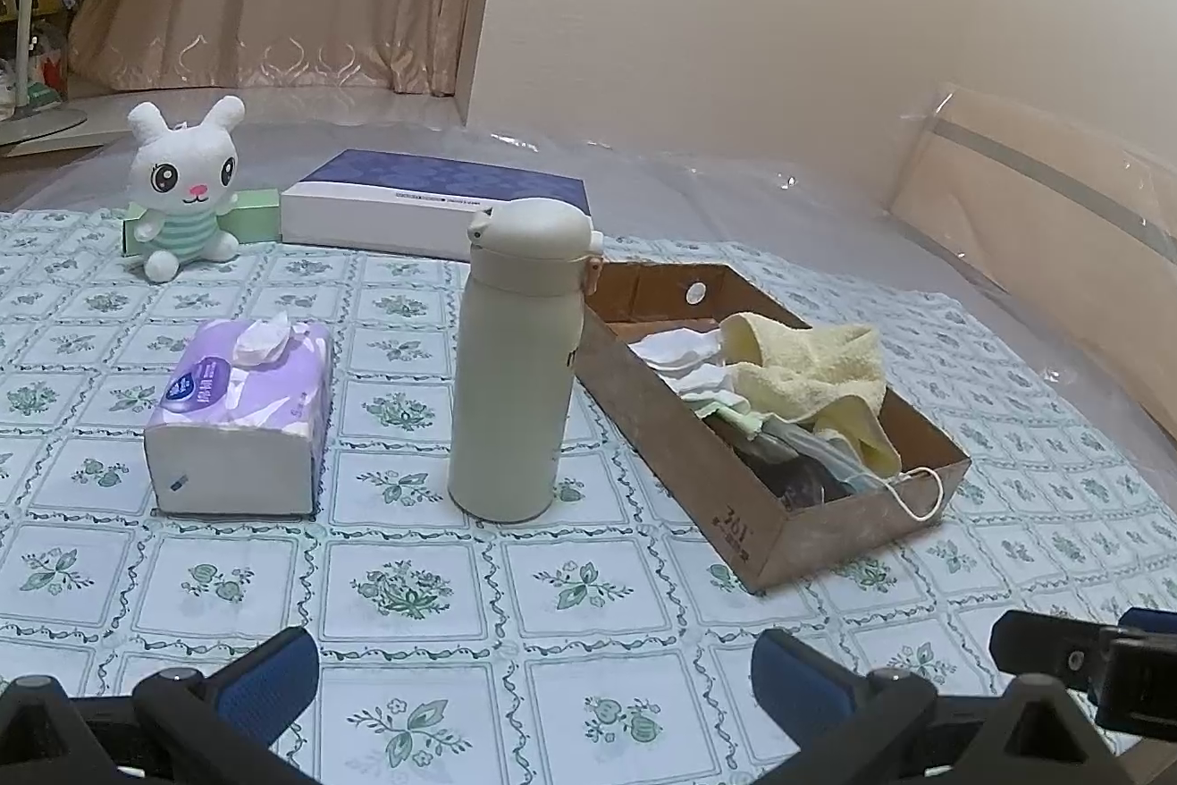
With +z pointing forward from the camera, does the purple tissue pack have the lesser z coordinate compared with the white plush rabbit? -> yes
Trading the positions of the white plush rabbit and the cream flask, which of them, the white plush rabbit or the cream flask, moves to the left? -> the cream flask
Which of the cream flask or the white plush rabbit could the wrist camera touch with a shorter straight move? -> the cream flask
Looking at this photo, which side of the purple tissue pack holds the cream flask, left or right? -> right
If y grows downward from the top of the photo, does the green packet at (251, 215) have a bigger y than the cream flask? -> no
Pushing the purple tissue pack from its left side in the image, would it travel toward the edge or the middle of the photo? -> the middle
